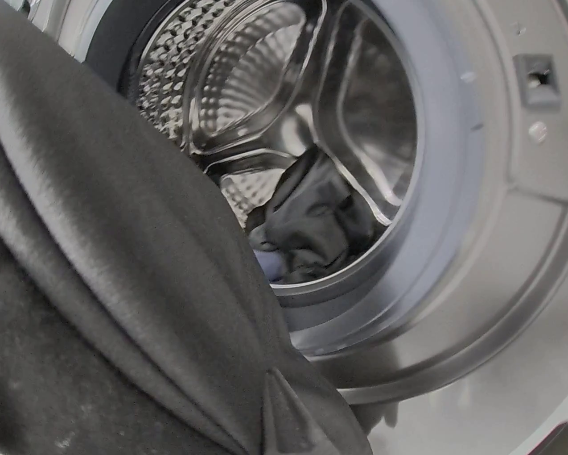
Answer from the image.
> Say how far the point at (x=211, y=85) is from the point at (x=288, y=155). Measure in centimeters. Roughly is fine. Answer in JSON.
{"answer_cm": 22}
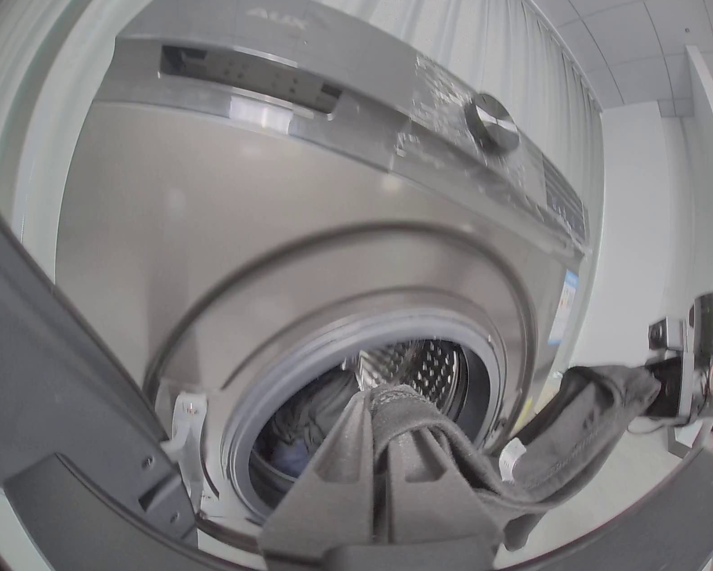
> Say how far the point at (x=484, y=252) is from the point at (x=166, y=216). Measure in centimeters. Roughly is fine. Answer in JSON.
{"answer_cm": 24}
